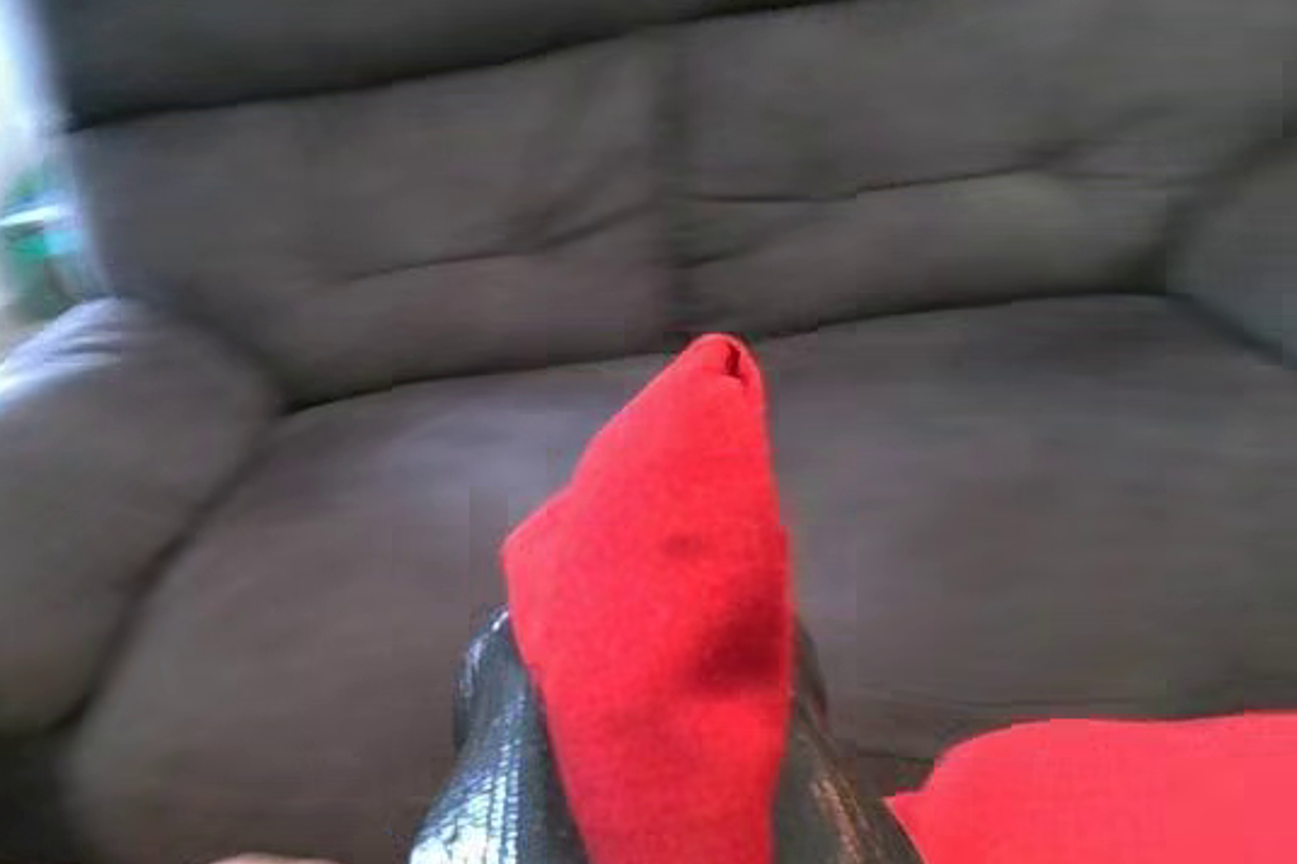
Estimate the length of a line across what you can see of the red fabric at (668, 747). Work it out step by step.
Real size: about 1.4 cm
Opposite edges: (560, 761), (784, 733)
Size in pixels = sqrt((784 - 560)^2 + (761 - 733)^2) = 226 px
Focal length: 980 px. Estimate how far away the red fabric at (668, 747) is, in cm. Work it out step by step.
Distance from the camera = focal length * real size / size in pixels = 980 * 1.4 / 226 = 6.1 cm
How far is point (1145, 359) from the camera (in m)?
0.823
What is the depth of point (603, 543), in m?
0.064
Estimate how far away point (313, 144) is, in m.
0.964
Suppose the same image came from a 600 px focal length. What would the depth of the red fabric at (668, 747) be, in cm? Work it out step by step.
Distance from the camera = focal length * real size / size in pixels = 600 * 1.4 / 226 = 3.7 cm
